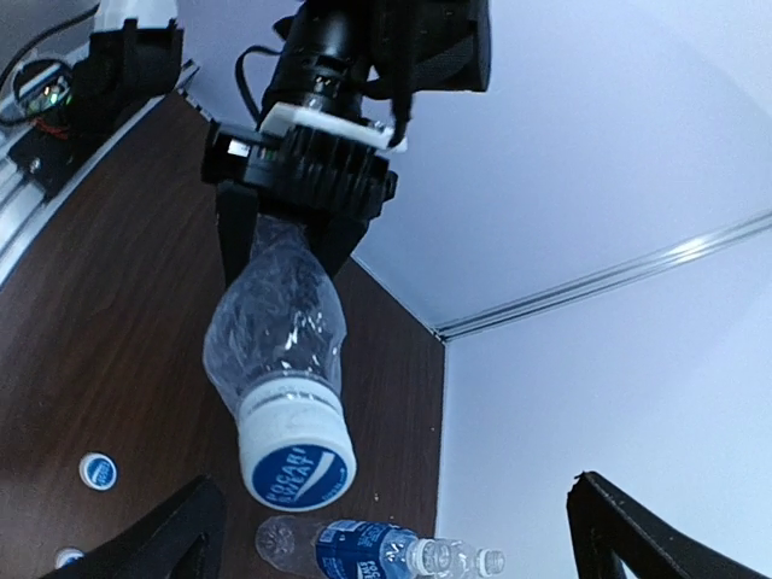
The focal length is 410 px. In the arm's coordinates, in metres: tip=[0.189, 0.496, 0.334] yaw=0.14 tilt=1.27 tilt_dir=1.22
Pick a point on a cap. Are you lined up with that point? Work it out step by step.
Cap: pixel (298, 461)
Going straight down, the gripper lands at: (74, 477)
Error right in the image: about -0.021 m (as if seen from straight overhead; perspective puts the point's pixel right of the landing spot)
Error up in the image: about 0.010 m
Image right, in the arm's axes = (cos(yaw), sin(yaw)) = (cos(0.14), sin(0.14)) = (0.990, 0.140)
Image up, in the arm's axes = (-sin(yaw), cos(yaw)) = (-0.140, 0.990)
Move = error right * image right + error up * image up = -0.021 * (0.990, 0.140) + 0.010 * (-0.140, 0.990) = (-0.022, 0.007) m
New position = tip + move = (0.189, 0.496) + (-0.022, 0.007) = (0.167, 0.503) m
Distance to move = sqrt((-0.022)^2 + 0.007^2) = 0.023 m
Lined up (within 0.02 m)? 0.023 >= 0.02, so no
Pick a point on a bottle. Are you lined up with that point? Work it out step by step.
Bottle: pixel (278, 328)
Going straight down, the gripper lands at: (74, 477)
Error right in the image: about -0.017 m (as if seen from straight overhead; perspective puts the point's pixel right of the landing spot)
Error up in the image: about 0.054 m
Image right, in the arm's axes = (cos(yaw), sin(yaw)) = (cos(0.14), sin(0.14)) = (0.990, 0.140)
Image up, in the arm's axes = (-sin(yaw), cos(yaw)) = (-0.140, 0.990)
Move = error right * image right + error up * image up = -0.017 * (0.990, 0.140) + 0.054 * (-0.140, 0.990) = (-0.024, 0.051) m
New position = tip + move = (0.189, 0.496) + (-0.024, 0.051) = (0.165, 0.547) m
Distance to move = sqrt((-0.024)^2 + 0.051^2) = 0.056 m
Lined up (within 0.02 m)? 0.056 >= 0.02, so no
